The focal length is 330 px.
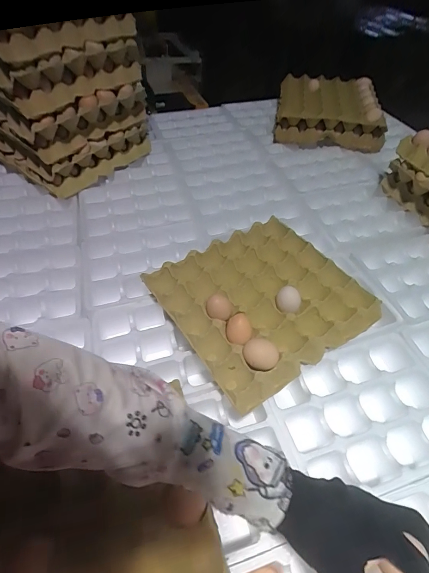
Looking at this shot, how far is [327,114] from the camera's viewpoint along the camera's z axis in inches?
36.34

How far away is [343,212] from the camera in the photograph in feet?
2.484

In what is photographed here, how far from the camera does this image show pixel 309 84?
106.5 centimetres

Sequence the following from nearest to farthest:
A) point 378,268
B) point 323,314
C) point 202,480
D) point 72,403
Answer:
point 72,403, point 202,480, point 323,314, point 378,268

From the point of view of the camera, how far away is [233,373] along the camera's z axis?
1.559 ft

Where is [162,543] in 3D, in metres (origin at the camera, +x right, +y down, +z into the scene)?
(-0.051, 0.250, 0.324)

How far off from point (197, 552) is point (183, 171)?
2.541 feet

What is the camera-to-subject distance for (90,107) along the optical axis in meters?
0.786

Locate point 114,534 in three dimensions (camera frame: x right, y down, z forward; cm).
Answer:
(-10.5, 26.1, 35.1)

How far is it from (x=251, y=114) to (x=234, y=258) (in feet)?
2.780

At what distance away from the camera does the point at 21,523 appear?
1.131 feet

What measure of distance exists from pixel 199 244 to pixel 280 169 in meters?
0.369

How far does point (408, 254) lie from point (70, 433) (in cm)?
67.5

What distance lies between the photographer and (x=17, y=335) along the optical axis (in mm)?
228

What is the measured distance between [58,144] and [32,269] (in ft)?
0.967

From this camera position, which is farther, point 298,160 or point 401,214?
point 298,160

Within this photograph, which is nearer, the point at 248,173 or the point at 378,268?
the point at 378,268

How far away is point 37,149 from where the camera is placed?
71.7 cm

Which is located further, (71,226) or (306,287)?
(71,226)

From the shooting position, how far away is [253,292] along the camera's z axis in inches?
22.33

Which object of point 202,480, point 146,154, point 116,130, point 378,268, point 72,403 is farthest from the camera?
point 146,154

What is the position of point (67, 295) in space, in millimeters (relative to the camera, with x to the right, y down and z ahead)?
(-257, 15, 583)

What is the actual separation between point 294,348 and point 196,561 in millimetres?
270
